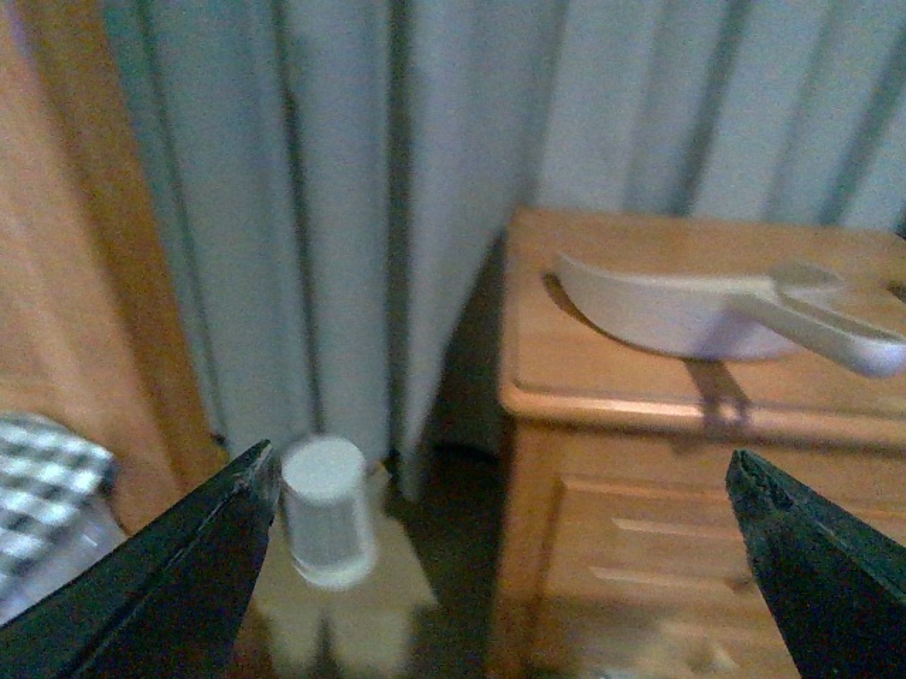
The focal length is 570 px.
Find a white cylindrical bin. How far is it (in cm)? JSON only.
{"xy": [329, 511], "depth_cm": 76.3}
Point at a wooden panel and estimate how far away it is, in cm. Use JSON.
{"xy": [87, 283], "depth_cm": 29.7}
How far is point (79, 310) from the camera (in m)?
0.307
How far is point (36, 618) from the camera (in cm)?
6.4
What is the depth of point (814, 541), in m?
0.080
